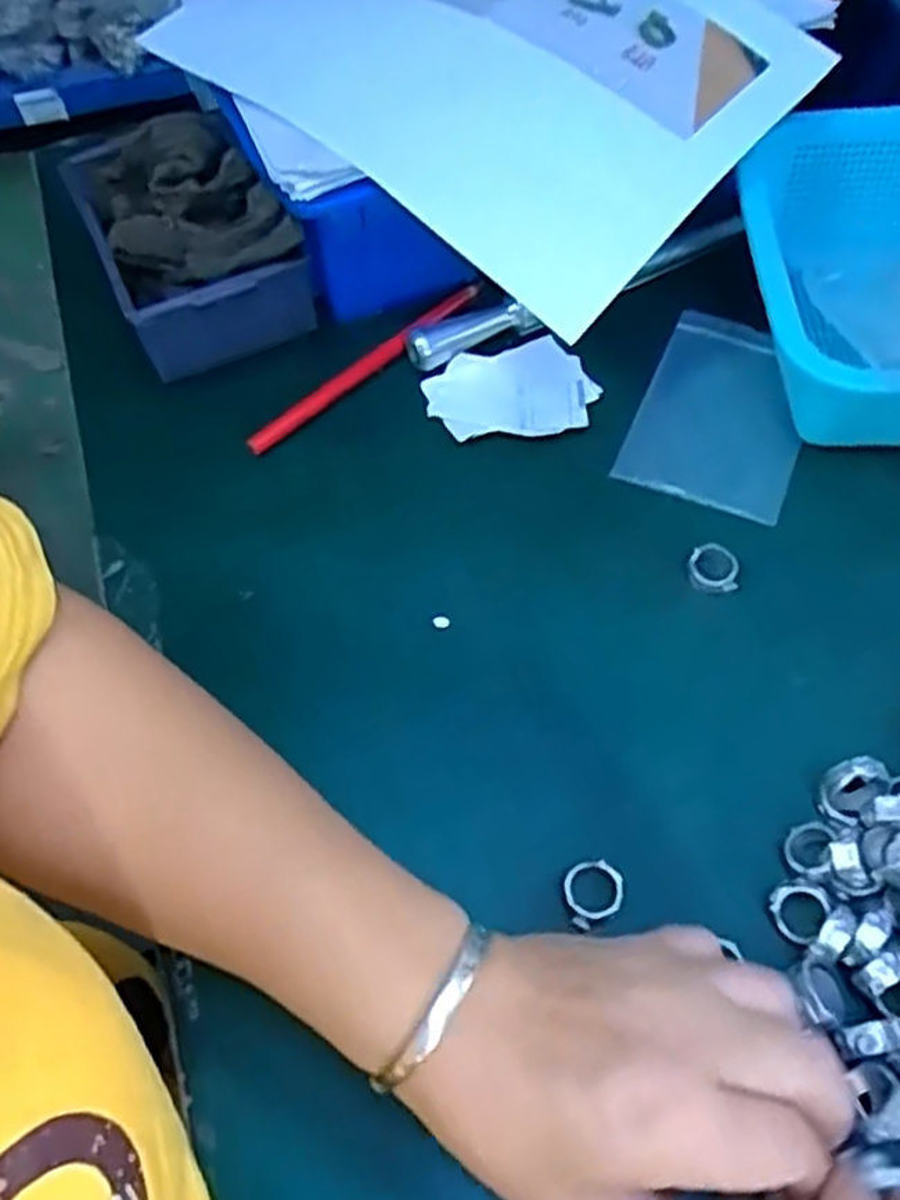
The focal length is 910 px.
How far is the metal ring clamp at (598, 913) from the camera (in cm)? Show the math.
Edges: (590, 860), (590, 931)
Physical size ≈ 2.6 cm
Size in the image = 931 - 860 = 71 px
Distance = focal length · physical size / size in the image = 910 · 2.6 / 71 = 33.3 cm
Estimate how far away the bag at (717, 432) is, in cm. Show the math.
Edges: (747, 327), (692, 502)
Physical size ≈ 9.1 cm
Size in the image = √((747 - 692)² + (502 - 327)²) = 183 px
Distance = focal length · physical size / size in the image = 910 · 9.1 / 183 = 45.3 cm
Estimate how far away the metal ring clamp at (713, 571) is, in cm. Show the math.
Edges: (687, 568), (740, 568)
Physical size ≈ 2.3 cm
Size in the image = 740 - 687 = 53 px
Distance = focal length · physical size / size in the image = 910 · 2.3 / 53 = 39.5 cm
